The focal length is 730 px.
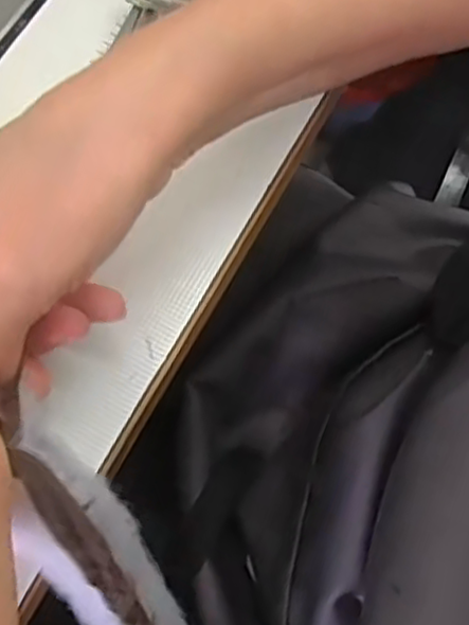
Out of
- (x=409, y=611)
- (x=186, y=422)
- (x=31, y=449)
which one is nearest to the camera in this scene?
(x=31, y=449)

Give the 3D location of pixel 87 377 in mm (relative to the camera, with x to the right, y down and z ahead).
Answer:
(-51, 22, 250)

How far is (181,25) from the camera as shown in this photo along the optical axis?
0.195 metres

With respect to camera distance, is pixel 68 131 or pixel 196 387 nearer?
pixel 68 131

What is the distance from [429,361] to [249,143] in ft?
0.494

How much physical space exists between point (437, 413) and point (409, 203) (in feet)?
0.659

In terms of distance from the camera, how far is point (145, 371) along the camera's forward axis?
25.3 centimetres

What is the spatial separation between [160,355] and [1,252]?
0.084m

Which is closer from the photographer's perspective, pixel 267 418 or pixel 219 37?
pixel 219 37

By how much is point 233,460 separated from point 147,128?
0.274 meters

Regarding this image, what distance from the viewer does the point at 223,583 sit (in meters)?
0.380

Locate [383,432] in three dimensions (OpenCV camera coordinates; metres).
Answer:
(0.068, 0.055, 0.340)

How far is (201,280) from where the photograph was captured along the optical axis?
0.880 feet

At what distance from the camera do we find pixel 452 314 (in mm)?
377

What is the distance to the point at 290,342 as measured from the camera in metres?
0.425

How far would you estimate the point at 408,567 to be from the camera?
267 millimetres

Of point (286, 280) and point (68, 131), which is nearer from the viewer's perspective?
point (68, 131)

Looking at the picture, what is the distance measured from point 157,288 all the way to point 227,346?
0.538 ft

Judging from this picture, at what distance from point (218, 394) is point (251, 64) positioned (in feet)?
0.826

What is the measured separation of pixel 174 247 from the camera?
0.270 metres

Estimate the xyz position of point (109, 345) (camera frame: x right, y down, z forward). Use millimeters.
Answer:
(-44, 12, 256)

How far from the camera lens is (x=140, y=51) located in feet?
0.632

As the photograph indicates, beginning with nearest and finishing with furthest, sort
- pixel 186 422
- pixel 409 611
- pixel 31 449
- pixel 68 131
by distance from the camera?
pixel 68 131
pixel 31 449
pixel 409 611
pixel 186 422
